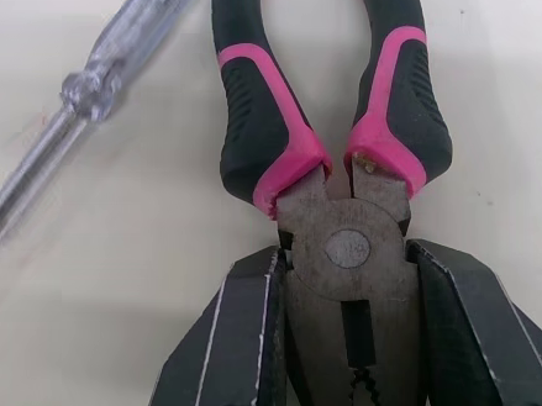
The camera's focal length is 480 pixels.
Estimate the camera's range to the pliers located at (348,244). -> It's roughly 87 mm from the lens.
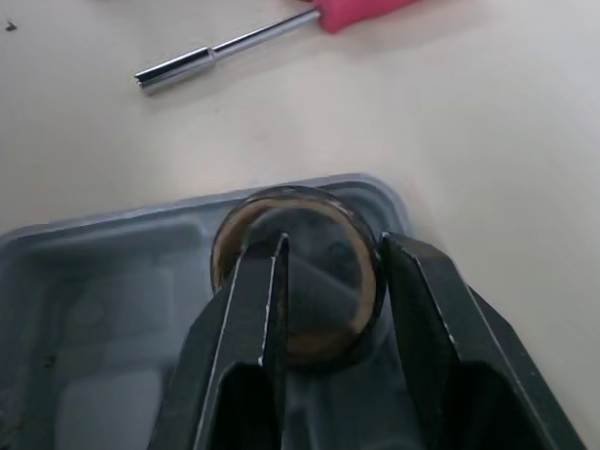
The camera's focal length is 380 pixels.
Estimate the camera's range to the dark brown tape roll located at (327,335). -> It's roughly 88 mm from the lens.
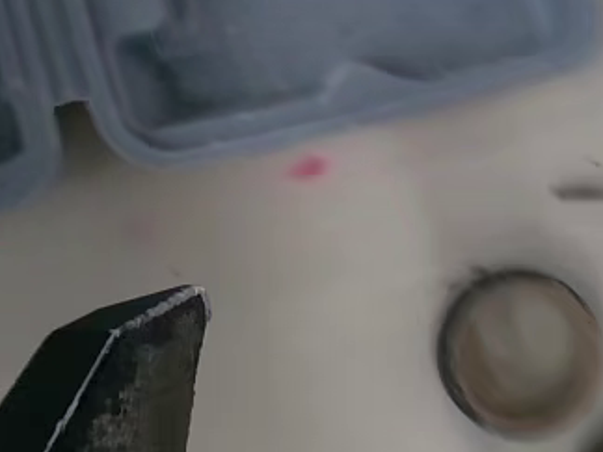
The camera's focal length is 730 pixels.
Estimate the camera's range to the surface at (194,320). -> It's roughly 99 mm from the lens.
